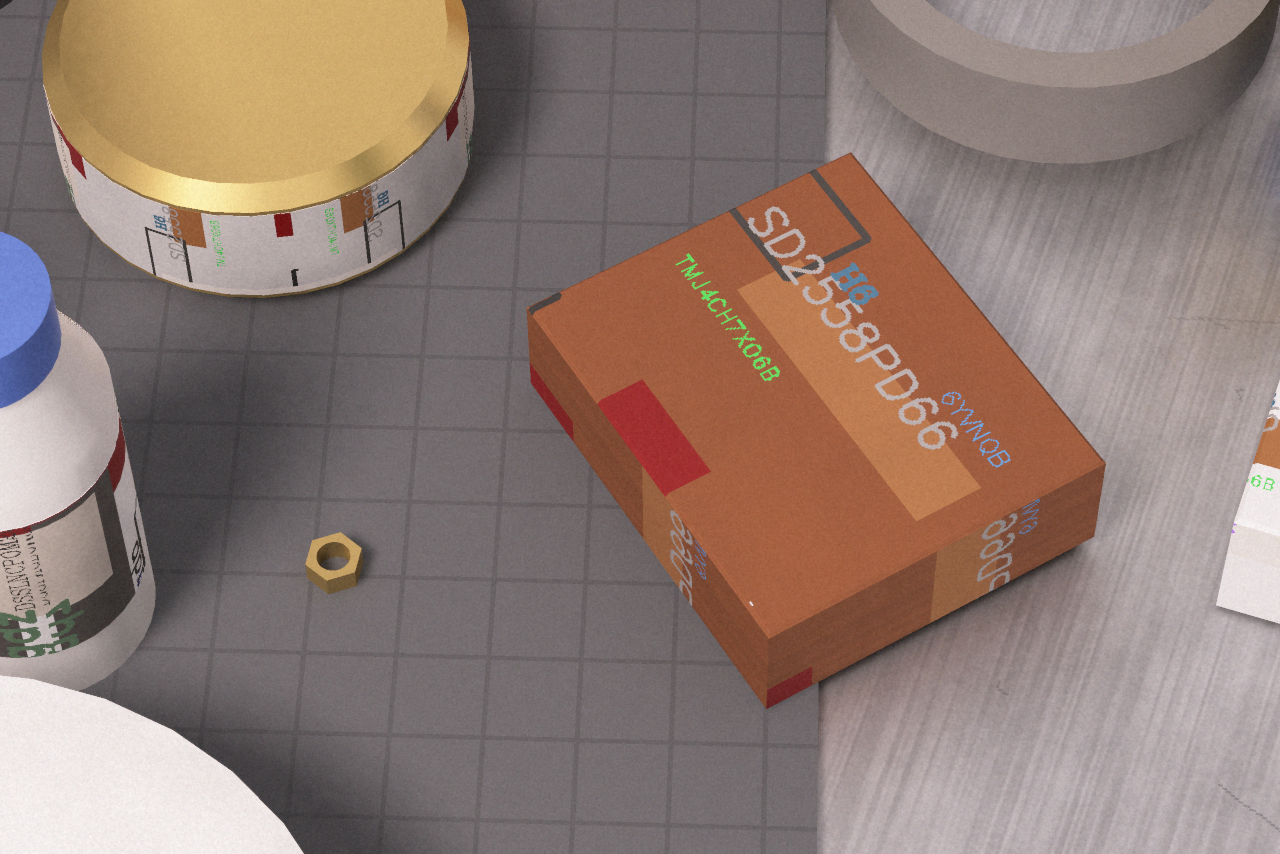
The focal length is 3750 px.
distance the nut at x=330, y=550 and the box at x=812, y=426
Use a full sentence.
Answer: The actual distance between the nut at x=330, y=550 and the box at x=812, y=426 is close to 0.095 m.
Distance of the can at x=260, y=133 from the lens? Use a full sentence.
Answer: The distance between the lens and the can at x=260, y=133 is 0.728 m.
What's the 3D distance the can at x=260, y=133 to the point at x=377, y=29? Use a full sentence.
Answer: The distance of the can at x=260, y=133 from the point at x=377, y=29 is about 0.034 m.
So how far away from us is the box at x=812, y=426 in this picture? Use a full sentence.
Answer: The box at x=812, y=426 has a depth from the camera of 0.697 m.
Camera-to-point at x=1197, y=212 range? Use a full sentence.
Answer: The distance from the camera to the point at x=1197, y=212 is 0.762 m.
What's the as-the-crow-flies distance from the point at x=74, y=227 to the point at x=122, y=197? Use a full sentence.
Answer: The distance of the point at x=74, y=227 from the point at x=122, y=197 is about 0.033 m.
